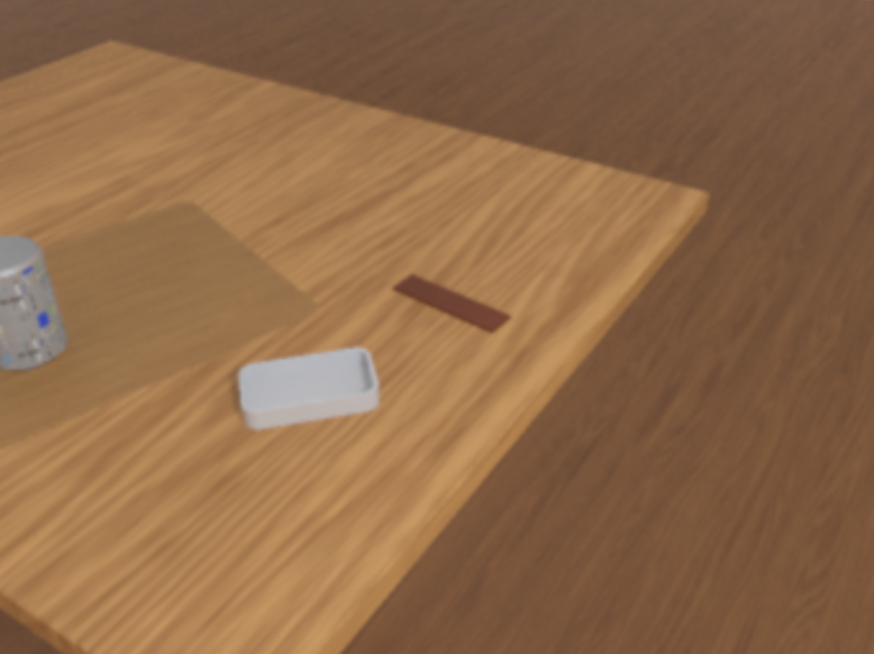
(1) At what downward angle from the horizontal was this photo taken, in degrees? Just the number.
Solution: 36
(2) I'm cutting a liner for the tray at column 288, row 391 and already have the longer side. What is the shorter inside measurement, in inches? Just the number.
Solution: 2.4
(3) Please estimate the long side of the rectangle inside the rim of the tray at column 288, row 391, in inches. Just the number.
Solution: 4.5
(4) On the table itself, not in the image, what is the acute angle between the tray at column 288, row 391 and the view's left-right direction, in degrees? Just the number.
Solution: 13
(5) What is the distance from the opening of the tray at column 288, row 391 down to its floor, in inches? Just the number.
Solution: 0.7
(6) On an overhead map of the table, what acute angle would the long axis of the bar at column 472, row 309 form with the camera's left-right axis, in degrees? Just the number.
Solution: 38
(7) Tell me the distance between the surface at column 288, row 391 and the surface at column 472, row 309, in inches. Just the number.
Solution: 8.4
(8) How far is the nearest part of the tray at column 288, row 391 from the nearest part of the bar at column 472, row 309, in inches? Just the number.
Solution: 4.5
